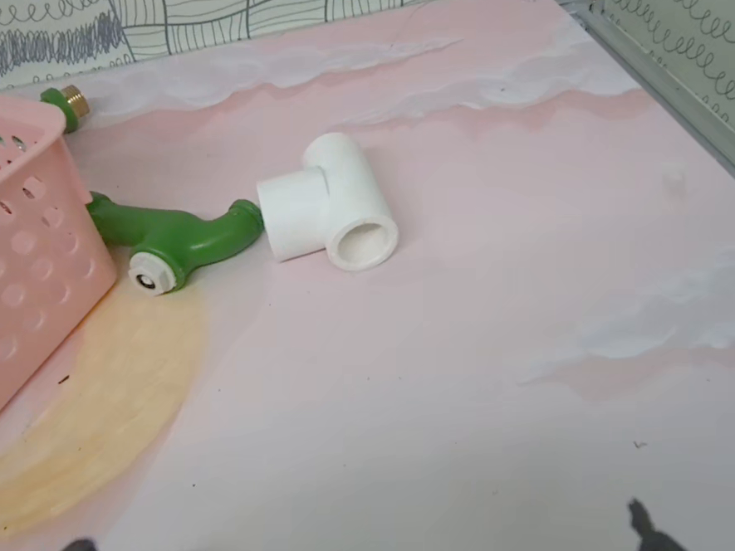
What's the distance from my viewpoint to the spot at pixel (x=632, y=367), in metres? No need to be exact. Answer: Roughly 0.23 metres
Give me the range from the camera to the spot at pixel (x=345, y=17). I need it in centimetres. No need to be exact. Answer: Roughly 51 centimetres
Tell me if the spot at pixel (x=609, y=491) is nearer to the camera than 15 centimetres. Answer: No
